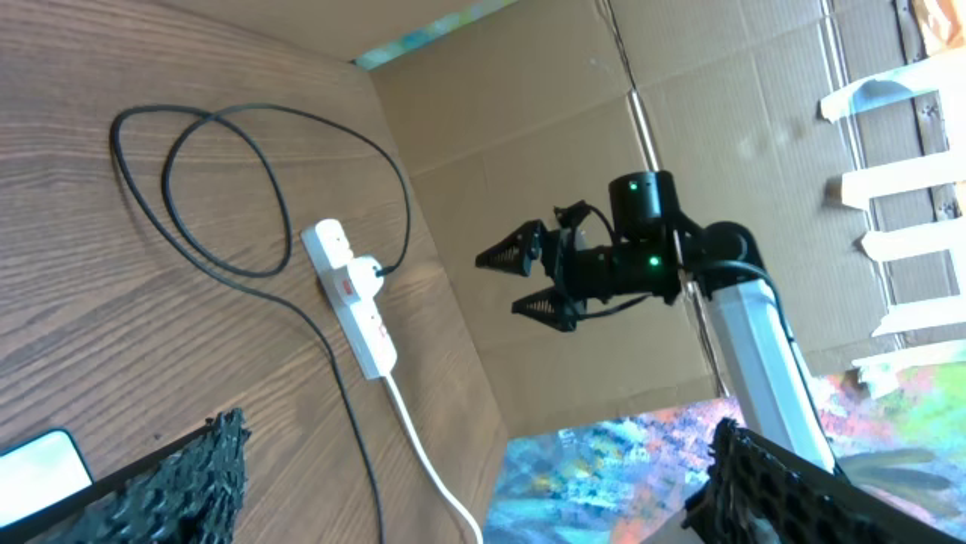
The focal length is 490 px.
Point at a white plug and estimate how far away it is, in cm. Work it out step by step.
Location: (347, 271)
Edges: (325, 219), (393, 367)
Size in the image = √((393 - 325)² + (367 - 219)²) = 163 px
Actual size ≈ 20.5 cm
Depth = focal length × actual size / size in the image = 490 × 20.5 / 163 = 61.6 cm
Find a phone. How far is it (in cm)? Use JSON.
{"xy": [46, 475], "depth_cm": 27.9}
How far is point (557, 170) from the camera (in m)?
0.895
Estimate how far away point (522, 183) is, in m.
0.913
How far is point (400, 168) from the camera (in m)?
0.931
